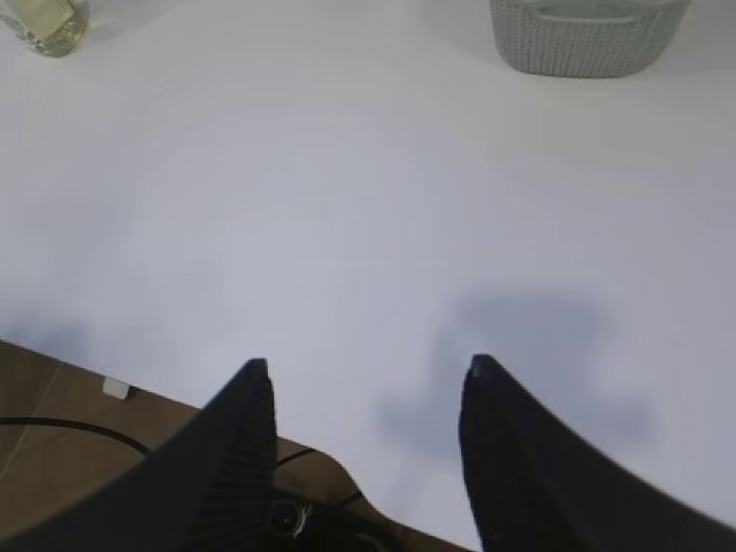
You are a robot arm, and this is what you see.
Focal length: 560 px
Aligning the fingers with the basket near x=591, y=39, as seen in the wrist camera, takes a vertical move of 1.7in up.
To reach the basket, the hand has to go right.
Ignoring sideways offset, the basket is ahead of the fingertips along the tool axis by 13.6in.
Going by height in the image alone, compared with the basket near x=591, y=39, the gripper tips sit lower.
